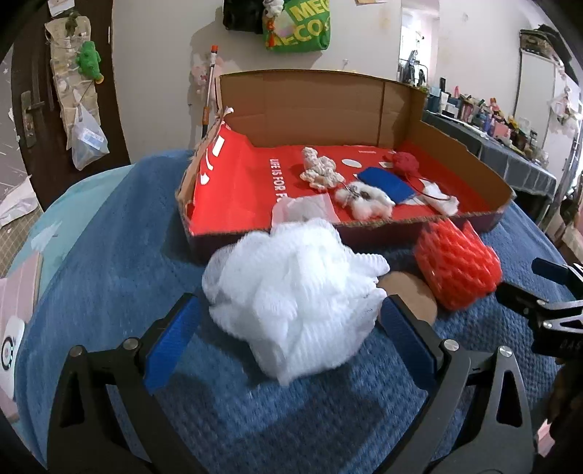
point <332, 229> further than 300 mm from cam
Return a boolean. false
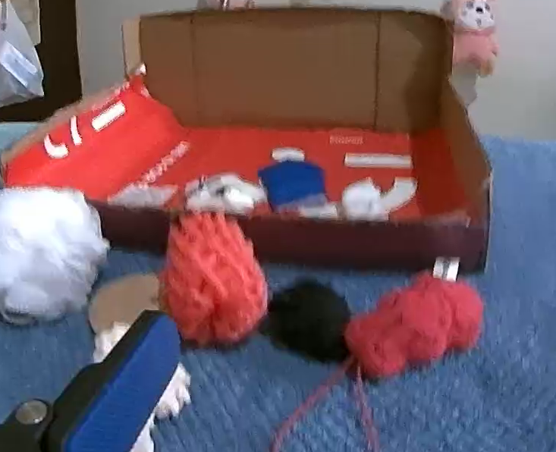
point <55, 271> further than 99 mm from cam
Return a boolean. true
